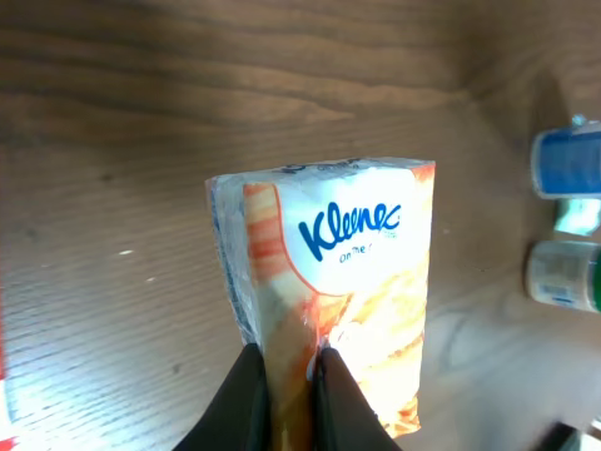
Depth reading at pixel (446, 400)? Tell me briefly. The range from the camera to pixel (446, 400) is 35 centimetres.
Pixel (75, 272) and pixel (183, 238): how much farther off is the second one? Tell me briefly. Subtracting the depth of pixel (75, 272) from that of pixel (183, 238) gives 3 centimetres.
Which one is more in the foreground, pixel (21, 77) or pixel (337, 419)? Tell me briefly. Comparing how far pixel (21, 77) and pixel (337, 419) are from the camera, the nearer is pixel (337, 419).
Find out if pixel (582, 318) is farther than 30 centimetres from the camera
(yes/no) Yes.
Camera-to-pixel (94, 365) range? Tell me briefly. In this image, the depth of pixel (94, 365) is roughly 18 centimetres.
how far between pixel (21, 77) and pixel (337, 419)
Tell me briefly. The segment joining pixel (21, 77) and pixel (337, 419) has a length of 18 centimetres.
